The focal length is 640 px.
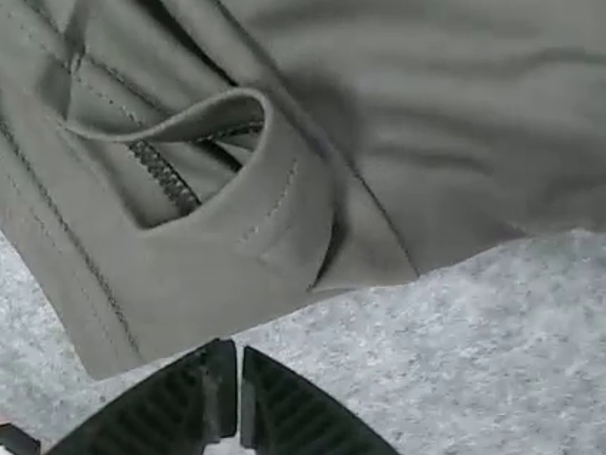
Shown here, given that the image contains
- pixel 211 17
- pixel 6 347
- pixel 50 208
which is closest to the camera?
pixel 211 17

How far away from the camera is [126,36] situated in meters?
0.158

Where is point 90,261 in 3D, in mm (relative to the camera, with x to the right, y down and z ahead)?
(-63, 10, 189)

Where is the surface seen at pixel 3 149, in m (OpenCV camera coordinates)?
(-0.082, -0.021, 0.174)

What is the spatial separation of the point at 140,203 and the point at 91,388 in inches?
2.87

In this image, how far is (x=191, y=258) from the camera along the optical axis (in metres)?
0.185

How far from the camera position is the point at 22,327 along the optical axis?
200 millimetres

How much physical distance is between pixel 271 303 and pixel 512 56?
0.093m

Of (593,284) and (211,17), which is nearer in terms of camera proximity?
(211,17)

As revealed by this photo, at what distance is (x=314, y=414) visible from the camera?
0.111 m

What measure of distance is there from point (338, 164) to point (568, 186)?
61 mm

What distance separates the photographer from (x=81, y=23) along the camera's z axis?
15.8cm

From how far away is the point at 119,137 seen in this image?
16.3 centimetres

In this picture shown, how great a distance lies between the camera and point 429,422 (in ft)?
0.696

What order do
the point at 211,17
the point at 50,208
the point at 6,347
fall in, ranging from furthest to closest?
the point at 6,347 > the point at 50,208 > the point at 211,17

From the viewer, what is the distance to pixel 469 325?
19.6 cm

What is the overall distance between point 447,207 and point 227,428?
88 millimetres

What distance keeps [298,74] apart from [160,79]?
0.035 meters

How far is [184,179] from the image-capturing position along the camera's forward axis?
6.80 inches

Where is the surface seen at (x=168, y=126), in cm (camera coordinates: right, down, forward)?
(-3.3, -2.5, 15.8)

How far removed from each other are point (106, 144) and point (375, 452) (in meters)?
0.111

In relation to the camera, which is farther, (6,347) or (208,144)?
(6,347)

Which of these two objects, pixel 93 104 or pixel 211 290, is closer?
pixel 93 104
